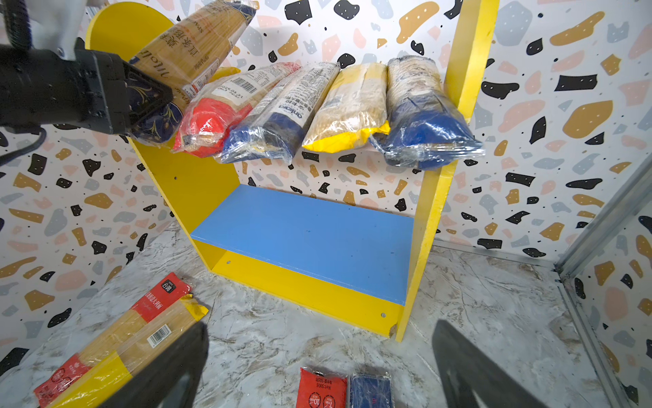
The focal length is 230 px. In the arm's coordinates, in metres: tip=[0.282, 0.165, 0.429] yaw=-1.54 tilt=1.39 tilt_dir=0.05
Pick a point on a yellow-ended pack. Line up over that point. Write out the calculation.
Yellow-ended pack: pixel (351, 114)
Spot straight below the gripper: below the picture
Gap right in the picture: about 0.032 m
Gap up in the picture: about 0.161 m
Picture right, in the arm's axes = (cos(yaw), sin(yaw)) = (cos(-1.54), sin(-1.54)) = (0.031, -1.000)
Picture up, in the arm's axes = (-sin(yaw), cos(yaw)) = (1.000, 0.031)
Move = gap right * picture right + gap up * picture up = 0.032 * (0.031, -1.000) + 0.161 * (1.000, 0.031) = (0.162, -0.027) m
Goal = tip + move = (0.282, 0.165) + (0.162, -0.027) = (0.444, 0.138) m
Distance to move = sqrt(0.162^2 + (-0.027)^2) = 0.164 m
Lined up before the move (within 0.02 m)? 0.164 >= 0.02, so no
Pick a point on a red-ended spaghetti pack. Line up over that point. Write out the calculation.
Red-ended spaghetti pack: pixel (229, 97)
Spot straight below the gripper: below the picture
Gap right in the picture: about -0.100 m
Gap up in the picture: about 0.233 m
Picture right, in the arm's axes = (cos(yaw), sin(yaw)) = (cos(-1.54), sin(-1.54)) = (0.031, -1.000)
Picture up, in the arm's axes = (-sin(yaw), cos(yaw)) = (1.000, 0.031)
Move = gap right * picture right + gap up * picture up = -0.100 * (0.031, -1.000) + 0.233 * (1.000, 0.031) = (0.230, 0.107) m
Goal = tip + move = (0.282, 0.165) + (0.230, 0.107) = (0.512, 0.272) m
Distance to move = sqrt(0.230^2 + 0.107^2) = 0.254 m
Lined up before the move (within 0.02 m)? 0.254 >= 0.02, so no
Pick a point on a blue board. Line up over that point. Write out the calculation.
Blue board: pixel (342, 244)
Spot straight below the gripper: below the picture
Gap right in the picture: about 0.025 m
Gap up in the picture: about 0.288 m
Picture right, in the arm's axes = (cos(yaw), sin(yaw)) = (cos(-1.54), sin(-1.54)) = (0.031, -1.000)
Picture up, in the arm's axes = (-sin(yaw), cos(yaw)) = (1.000, 0.031)
Move = gap right * picture right + gap up * picture up = 0.025 * (0.031, -1.000) + 0.288 * (1.000, 0.031) = (0.289, -0.016) m
Goal = tip + move = (0.282, 0.165) + (0.289, -0.016) = (0.571, 0.149) m
Distance to move = sqrt(0.289^2 + (-0.016)^2) = 0.289 m
Lined up before the move (within 0.02 m)? 0.289 >= 0.02, so no
